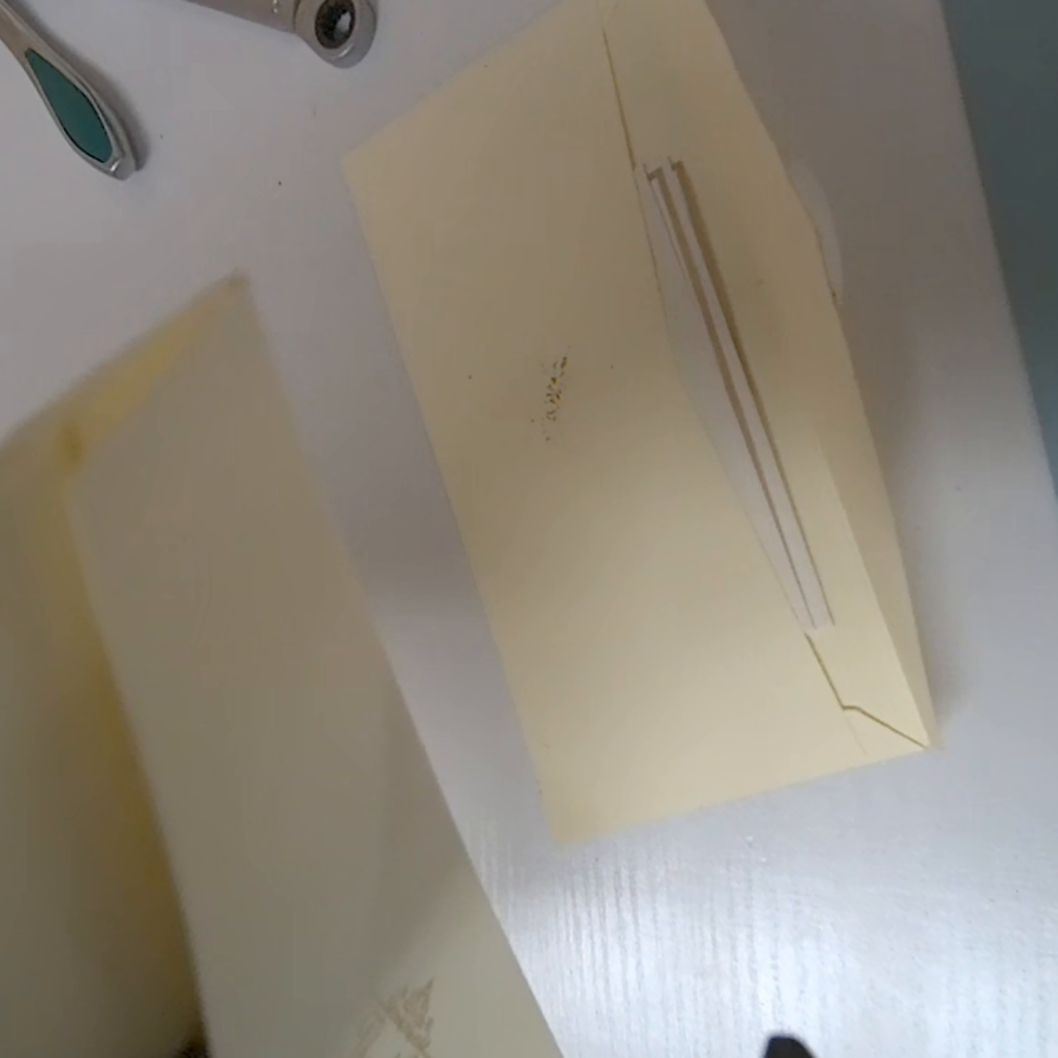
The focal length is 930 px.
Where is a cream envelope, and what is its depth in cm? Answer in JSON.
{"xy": [582, 214], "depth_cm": 27.5}
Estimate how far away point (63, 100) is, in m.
0.36
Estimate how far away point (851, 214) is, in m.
0.24
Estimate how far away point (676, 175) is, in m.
0.26
